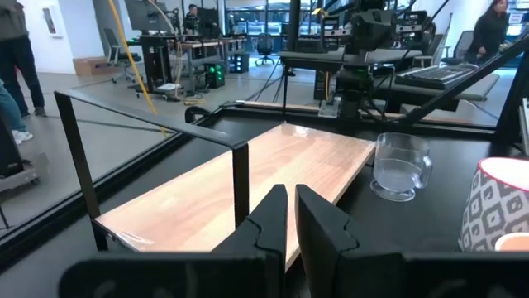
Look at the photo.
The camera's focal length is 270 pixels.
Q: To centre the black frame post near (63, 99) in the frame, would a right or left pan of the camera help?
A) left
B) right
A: A
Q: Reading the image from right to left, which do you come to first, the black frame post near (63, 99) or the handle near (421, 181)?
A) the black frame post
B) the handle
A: B
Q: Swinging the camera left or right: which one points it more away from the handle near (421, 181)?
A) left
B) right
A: A
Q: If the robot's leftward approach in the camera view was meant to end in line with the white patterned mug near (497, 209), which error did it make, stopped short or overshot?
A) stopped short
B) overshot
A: B
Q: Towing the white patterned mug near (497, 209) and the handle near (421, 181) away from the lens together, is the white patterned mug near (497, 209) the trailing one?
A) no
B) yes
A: B
